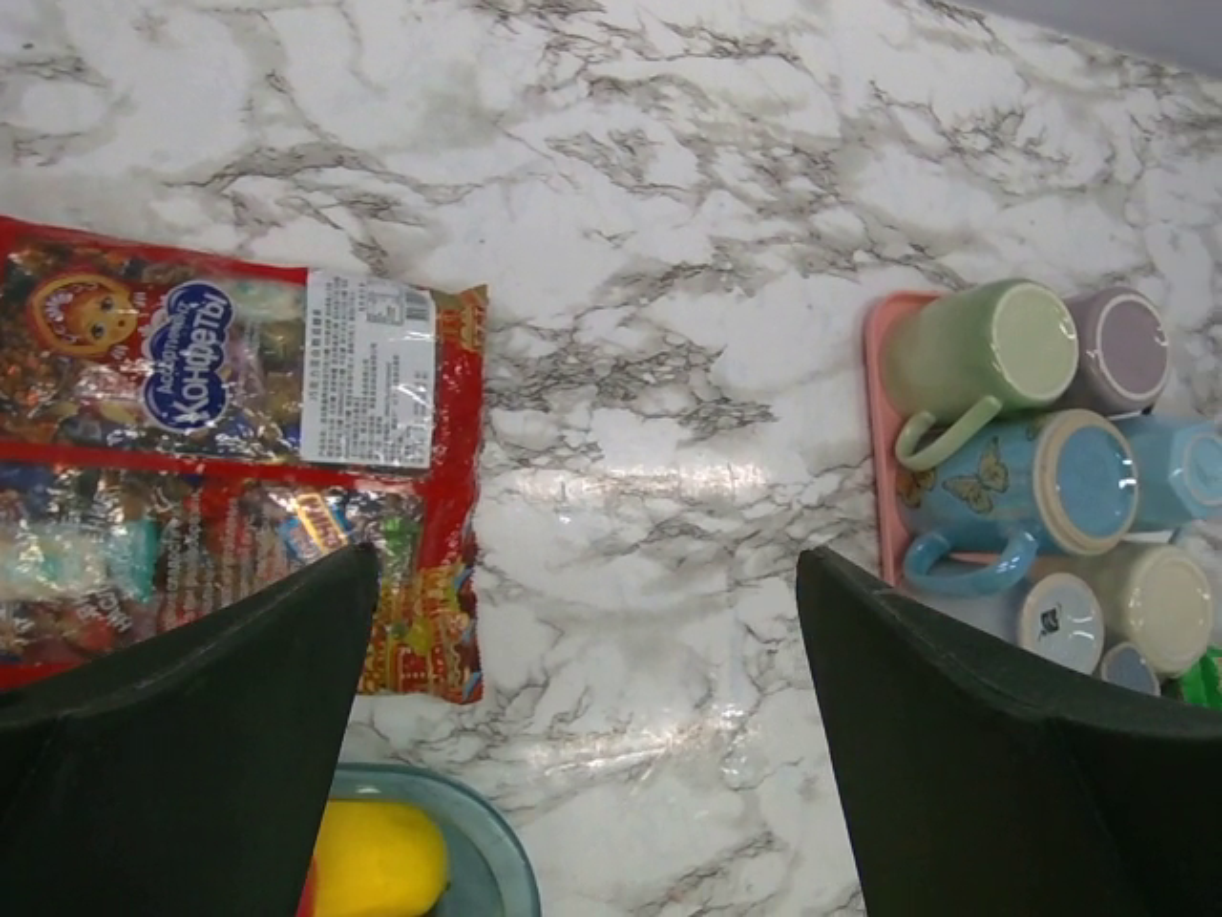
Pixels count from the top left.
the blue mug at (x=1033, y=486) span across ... 8.2 centimetres.
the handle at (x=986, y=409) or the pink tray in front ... The handle.
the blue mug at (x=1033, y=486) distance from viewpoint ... 40.9 centimetres.
